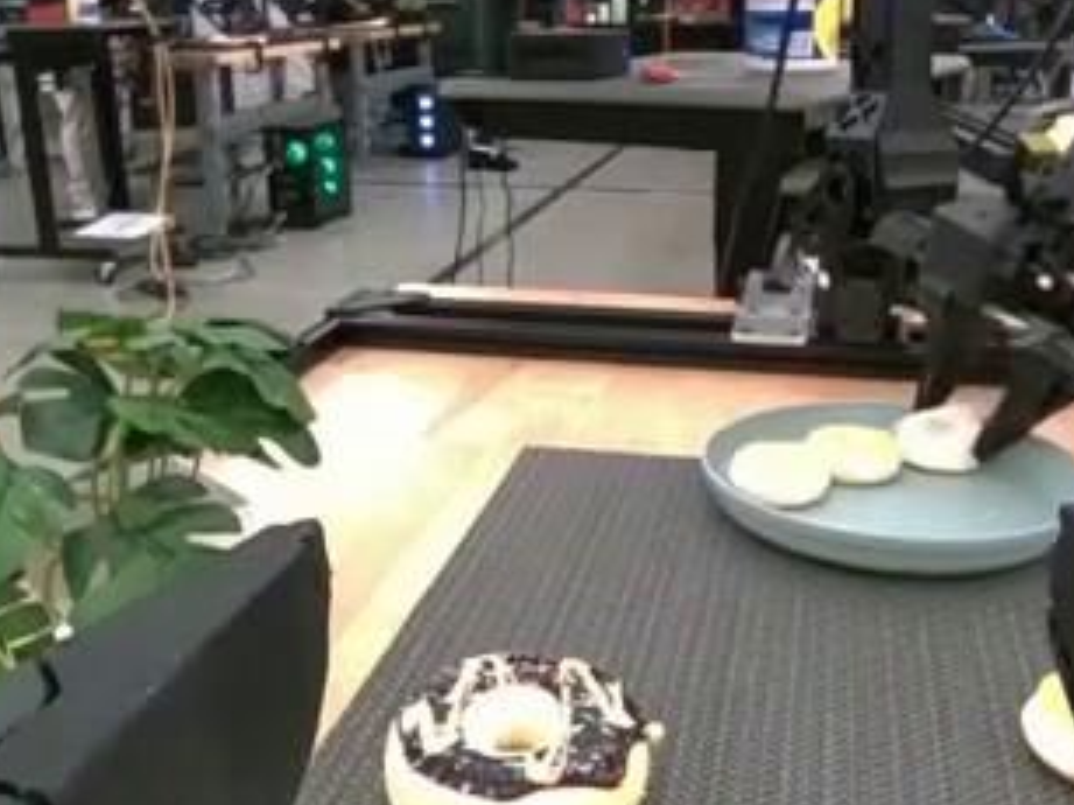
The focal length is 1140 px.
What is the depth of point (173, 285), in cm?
380.0
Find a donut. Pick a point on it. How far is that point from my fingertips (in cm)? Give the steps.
Where the fingertips would meet: pixel (681, 543), depth ≈ 11.0 cm
Donut: pixel (523, 736), depth ≈ 35.3 cm
Forward = object depth - fingertip depth = 35.3 - 11.0 = 24.3 cm
Right of the fingertips ≈ -2.7 cm
Down from the fingertips ≈ 10.3 cm
Distance = sqrt(forward^2 + right^2 + down^2) = sqrt(24.3^2 + (-2.7)^2 + 10.3^2) = 26.5 cm
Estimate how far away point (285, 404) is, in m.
0.41
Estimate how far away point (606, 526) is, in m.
0.55
